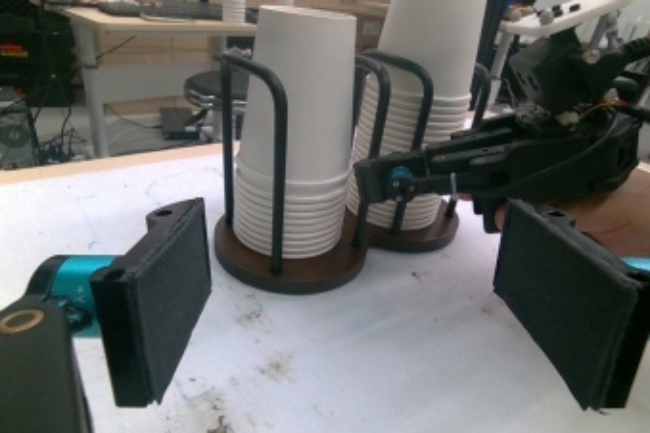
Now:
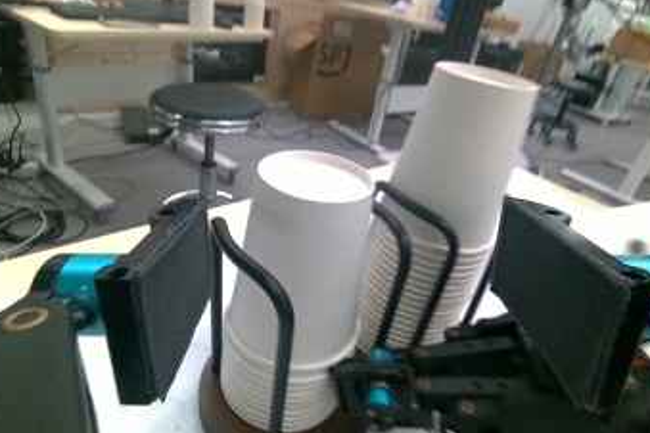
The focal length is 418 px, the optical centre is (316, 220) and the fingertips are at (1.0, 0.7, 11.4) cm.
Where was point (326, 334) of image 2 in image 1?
[325, 145]
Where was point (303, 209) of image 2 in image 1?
[298, 25]
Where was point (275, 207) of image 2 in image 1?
[275, 27]
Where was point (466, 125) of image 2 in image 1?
out of view
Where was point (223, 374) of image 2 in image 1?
[235, 218]
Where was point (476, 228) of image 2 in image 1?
[450, 77]
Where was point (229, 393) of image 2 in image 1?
[239, 229]
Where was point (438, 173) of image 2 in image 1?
[415, 24]
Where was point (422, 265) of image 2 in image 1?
[403, 114]
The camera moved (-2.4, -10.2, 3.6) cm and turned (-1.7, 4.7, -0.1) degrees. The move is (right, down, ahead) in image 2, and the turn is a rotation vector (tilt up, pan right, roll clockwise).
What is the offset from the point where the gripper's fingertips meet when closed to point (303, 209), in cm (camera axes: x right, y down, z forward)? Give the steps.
In image 1: (298, 25)
Lens distortion: small
Corrected for the turn = (298, 25) rotated by (1.7, -4.7, 0.1) degrees = (263, 8)
Disparity in y = 8 - 209 = -201 px
Pixels from centre = 8 - 220 = -212 px
Depth = (focal length * move down - pixels from centre * move ahead) / disparity = (418 * (-10.2) - (-212) * 3.6) / (-201) = (-4263.6 - (-763.2)) / (-201) = -3500.4 / (-201) = 17.4 cm
Right of the camera = (x - centre x) * depth / focal length = (303 - 316) * 17.4 / 418 = -0.5 cm
Down from the camera = (y - centre y) * depth / focal length = (209 - 220) * 17.4 / 418 = -0.5 cm
From the fingertips = (right, down, depth) - fingertips = (-0.5, -0.5, 17.4) - (1.0, 0.7, 11.4) = (-1.5, -1.2, 6.0) cm
Would closing now pinch that exact spot? no
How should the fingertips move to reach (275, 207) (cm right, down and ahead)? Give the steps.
In image 1: (275, 27)
Lens distortion: small
Corrected for the turn = (275, 27) rotated by (1.7, -4.7, 0.1) degrees = (240, 9)
Disparity in y = 9 - 207 = -198 px
Pixels from centre = 9 - 220 = -211 px
Depth = (focal length * move down - pixels from centre * move ahead) / disparity = (418 * (-10.2) - (-211) * 3.6) / (-198) = (-4263.6 - (-759.6)) / (-198) = -3504 / (-198) = 17.7 cm
Right of the camera = (x - centre x) * depth / focal length = (275 - 316) * 17.7 / 418 = -1.7 cm
Down from the camera = (y - centre y) * depth / focal length = (207 - 220) * 17.7 / 418 = -0.6 cm
From the fingertips = (right, down, depth) - fingertips = (-1.7, -0.6, 17.7) - (1.0, 0.7, 11.4) = (-2.7, -1.3, 6.3) cm
Would closing now pinch that exact spot? no
